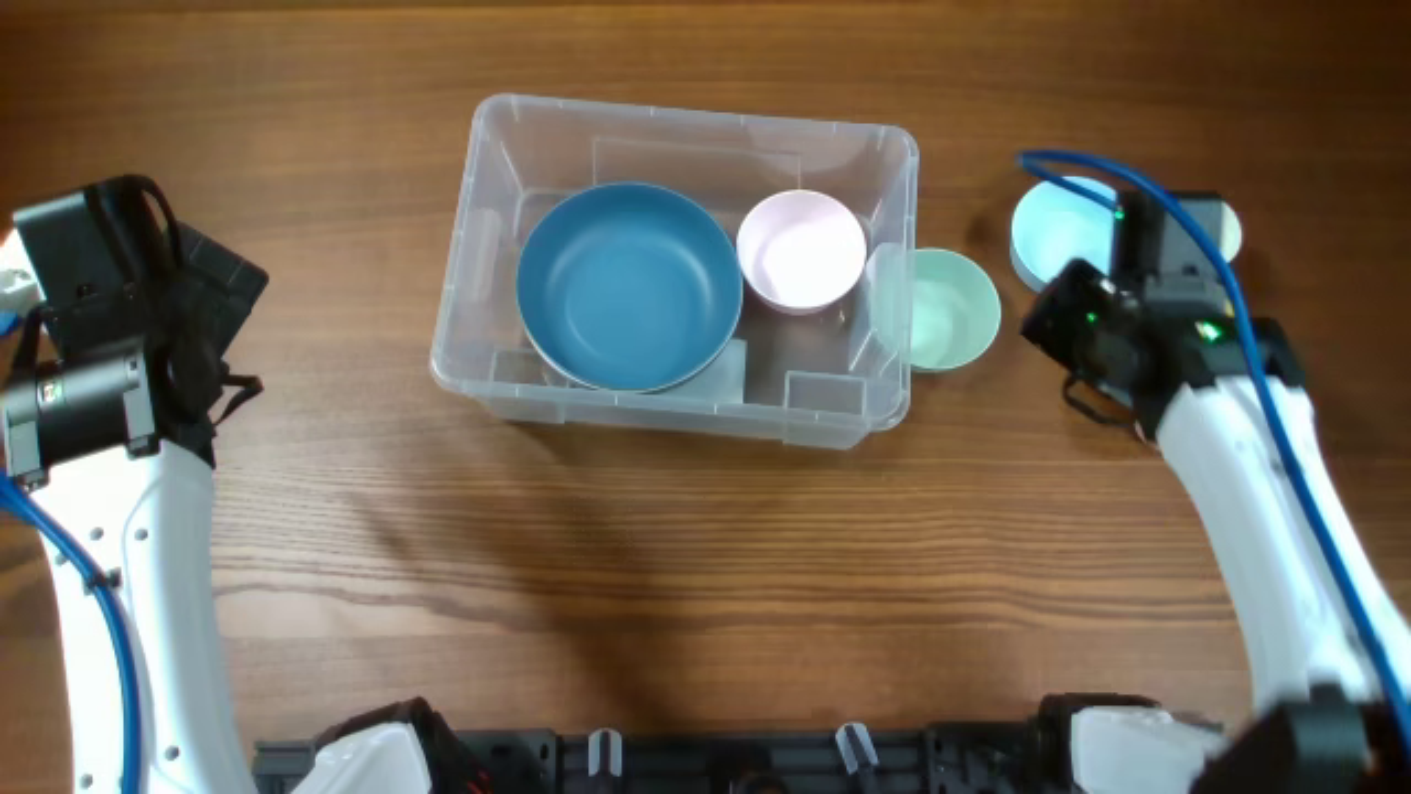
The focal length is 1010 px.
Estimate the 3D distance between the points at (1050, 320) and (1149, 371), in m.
0.173
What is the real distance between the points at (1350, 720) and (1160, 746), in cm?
17.9
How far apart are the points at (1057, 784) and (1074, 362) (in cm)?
29.8
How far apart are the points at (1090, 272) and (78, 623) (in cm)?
64.1
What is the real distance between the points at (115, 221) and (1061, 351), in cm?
59.9
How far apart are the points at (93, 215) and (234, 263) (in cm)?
16.5
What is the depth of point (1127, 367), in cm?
56.9
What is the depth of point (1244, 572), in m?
0.481
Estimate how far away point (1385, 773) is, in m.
0.460
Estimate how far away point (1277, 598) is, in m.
0.452
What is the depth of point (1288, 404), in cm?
51.7
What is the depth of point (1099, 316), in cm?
67.6
